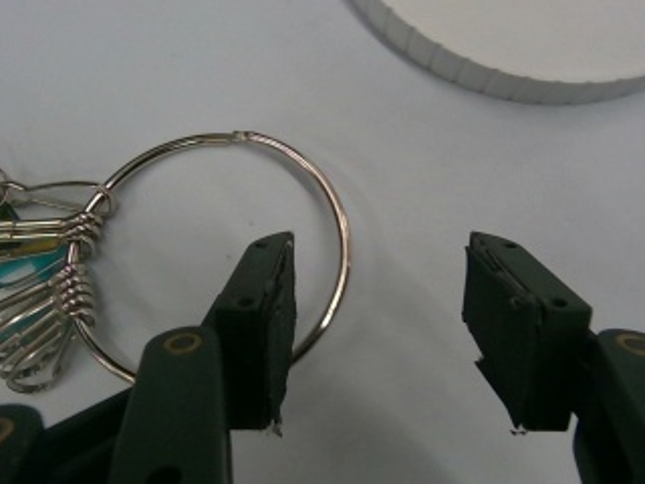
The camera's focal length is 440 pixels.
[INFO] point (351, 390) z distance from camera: 0.144 m
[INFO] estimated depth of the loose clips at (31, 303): 0.141 m
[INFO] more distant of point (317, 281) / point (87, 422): Point (317, 281)
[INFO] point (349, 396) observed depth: 0.143 m
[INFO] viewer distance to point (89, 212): 0.145 m
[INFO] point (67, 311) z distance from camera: 0.135 m
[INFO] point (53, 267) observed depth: 0.143 m
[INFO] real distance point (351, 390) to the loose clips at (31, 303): 0.105 m
